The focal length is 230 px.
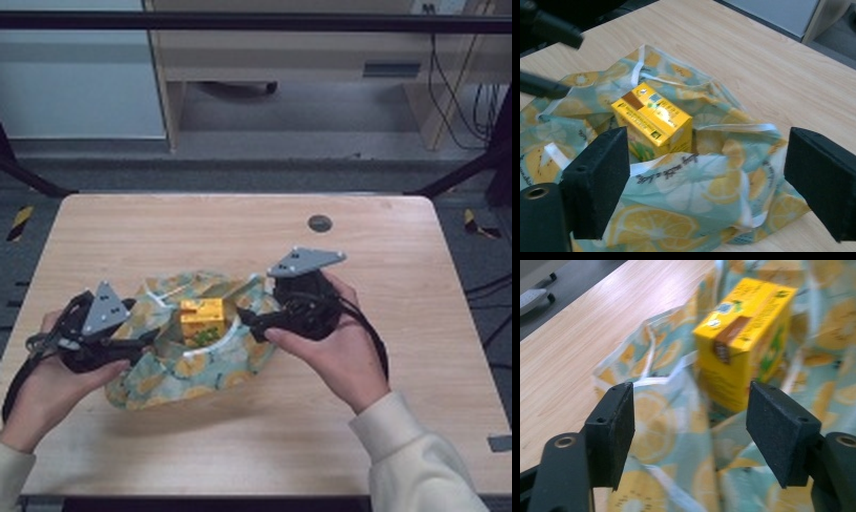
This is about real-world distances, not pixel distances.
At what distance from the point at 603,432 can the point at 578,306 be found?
0.402m

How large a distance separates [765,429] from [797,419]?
0.019 metres

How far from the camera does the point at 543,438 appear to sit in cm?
25.1

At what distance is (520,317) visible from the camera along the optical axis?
1517 mm

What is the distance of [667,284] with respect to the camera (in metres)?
0.378

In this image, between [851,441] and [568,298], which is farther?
[568,298]

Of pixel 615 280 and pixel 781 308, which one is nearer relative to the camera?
pixel 781 308

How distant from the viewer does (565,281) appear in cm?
166.2

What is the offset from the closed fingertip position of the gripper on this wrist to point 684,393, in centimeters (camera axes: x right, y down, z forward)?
(-0.3, -0.1, 4.1)

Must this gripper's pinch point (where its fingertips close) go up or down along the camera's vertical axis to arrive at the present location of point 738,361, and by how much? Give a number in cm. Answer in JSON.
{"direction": "up", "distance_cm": 2.2}

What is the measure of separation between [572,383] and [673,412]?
0.204m

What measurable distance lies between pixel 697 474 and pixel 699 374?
0.259 feet

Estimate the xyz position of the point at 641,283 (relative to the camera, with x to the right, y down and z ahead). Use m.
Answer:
(-0.083, -0.182, 0.396)

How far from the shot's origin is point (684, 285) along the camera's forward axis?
0.366 m

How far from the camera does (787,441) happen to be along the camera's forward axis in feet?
0.252

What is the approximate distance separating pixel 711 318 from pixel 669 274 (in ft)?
0.946

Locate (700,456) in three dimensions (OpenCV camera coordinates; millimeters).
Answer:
(8, 44, 144)

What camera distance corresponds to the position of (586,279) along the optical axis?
1615 mm

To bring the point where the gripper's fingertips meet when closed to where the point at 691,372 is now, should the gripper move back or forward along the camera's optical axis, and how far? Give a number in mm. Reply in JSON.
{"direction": "forward", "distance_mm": 48}

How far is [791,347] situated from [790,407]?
165 millimetres

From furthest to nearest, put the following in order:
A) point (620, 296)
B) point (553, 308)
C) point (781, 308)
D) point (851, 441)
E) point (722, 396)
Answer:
point (553, 308) → point (620, 296) → point (722, 396) → point (781, 308) → point (851, 441)

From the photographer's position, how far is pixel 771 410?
86 mm

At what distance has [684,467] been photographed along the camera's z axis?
0.470 ft

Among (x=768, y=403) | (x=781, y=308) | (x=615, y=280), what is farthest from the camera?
(x=615, y=280)

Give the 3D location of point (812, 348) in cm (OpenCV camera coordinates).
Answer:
(11.4, -3.4, 22.0)

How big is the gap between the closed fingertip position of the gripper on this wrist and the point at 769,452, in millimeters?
43
